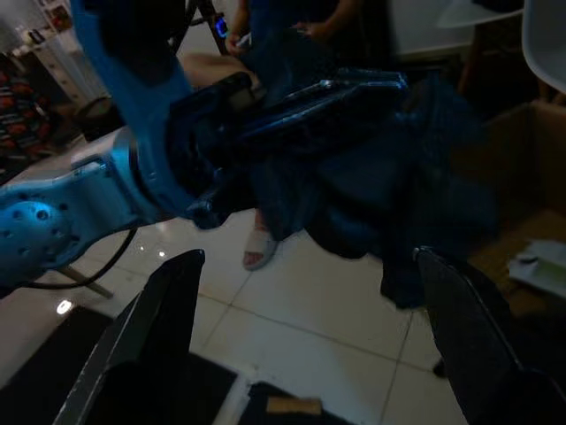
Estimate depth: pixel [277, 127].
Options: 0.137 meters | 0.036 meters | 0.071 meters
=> 0.137 meters
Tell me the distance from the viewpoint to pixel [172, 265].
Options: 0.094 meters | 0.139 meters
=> 0.094 meters
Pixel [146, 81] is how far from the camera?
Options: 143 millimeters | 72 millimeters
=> 143 millimeters
